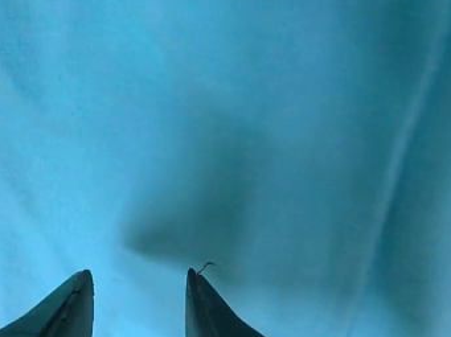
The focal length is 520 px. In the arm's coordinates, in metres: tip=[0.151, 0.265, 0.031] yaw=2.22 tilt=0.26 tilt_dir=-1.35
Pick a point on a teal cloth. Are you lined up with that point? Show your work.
Teal cloth: pixel (311, 99)
Spot straight below the gripper: (152, 241)
Offset right in the picture ≈ 0.038 m
Offset up in the picture ≈ 0.053 m
Picture right, in the arm's axes = (cos(yaw), sin(yaw)) = (cos(2.22), sin(2.22)) = (-0.605, 0.797)
Picture up, in the arm's axes = (-sin(yaw), cos(yaw)) = (-0.797, -0.605)
Move = offset right * picture right + offset up * picture up = 0.038 * (-0.605, 0.797) + 0.053 * (-0.797, -0.605) = (-0.065, -0.002) m
Target = tip + move = (0.151, 0.265) + (-0.065, -0.002) = (0.086, 0.263) m
Length of the move = sqrt((-0.065)^2 + (-0.002)^2) = 0.065 m
Lined up (within 0.02 m)? 0.065 >= 0.02, so no
